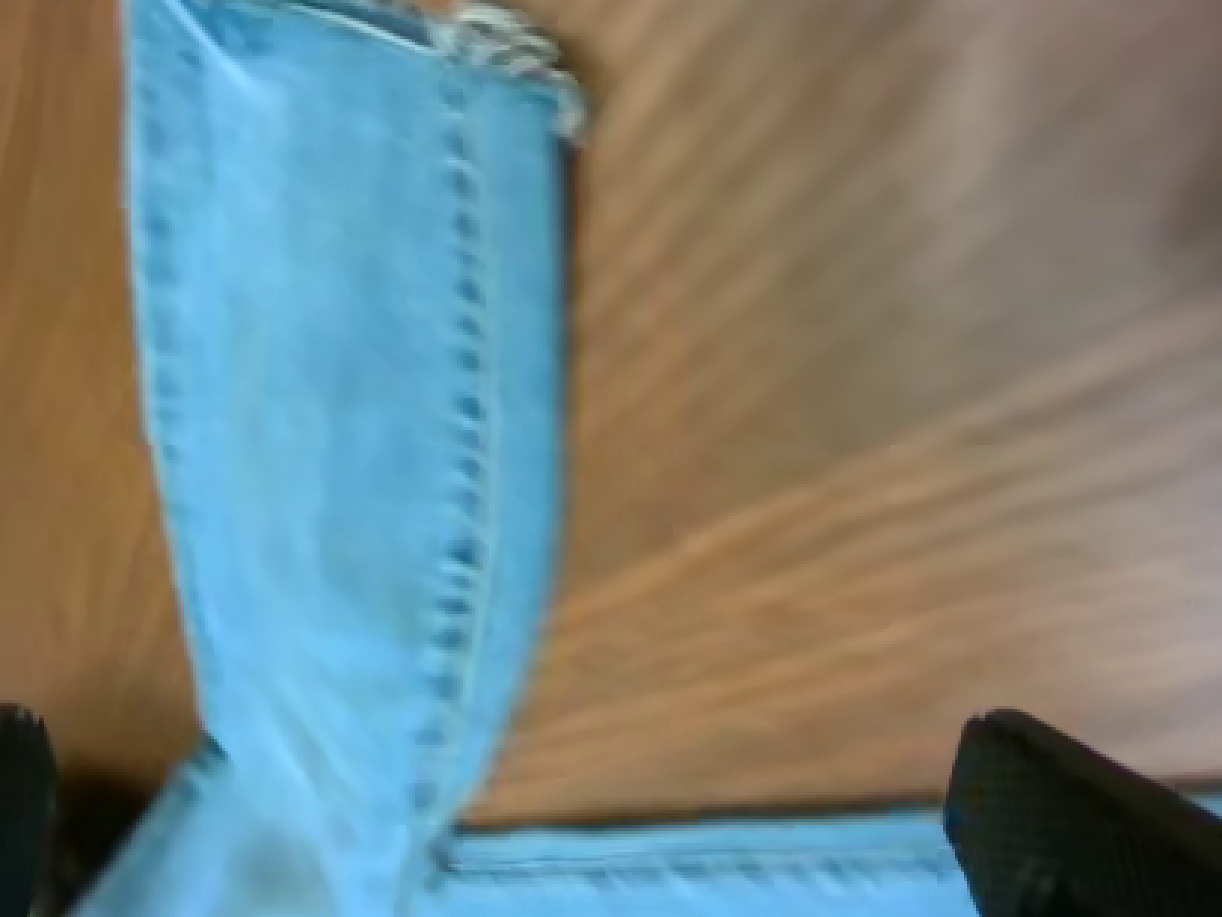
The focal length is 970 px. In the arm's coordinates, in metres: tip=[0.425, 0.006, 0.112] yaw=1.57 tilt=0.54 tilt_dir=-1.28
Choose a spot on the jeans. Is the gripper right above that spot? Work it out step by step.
Jeans: at (342, 117)
Going straight down, the gripper lands at: (822, 293)
Gap right in the picture ≈ -0.113 m
Gap up in the picture ≈ 0.016 m
Picture right, in the arm's axes = (cos(yaw), sin(yaw)) = (cos(1.57), sin(1.57)) = (0.001, 1.000)
Picture up, in the arm's axes = (-sin(yaw), cos(yaw)) = (-1.000, 0.001)
Move = gap right * picture right + gap up * picture up = -0.113 * (0.001, 1.000) + 0.016 * (-1.000, 0.001) = (-0.016, -0.113) m
New position = tip + move = (0.425, 0.006) + (-0.016, -0.113) = (0.409, -0.107) m
Length of the move = sqrt((-0.016)^2 + (-0.113)^2) = 0.114 m
Lined up (within 0.02 m)? 0.114 >= 0.02, so no
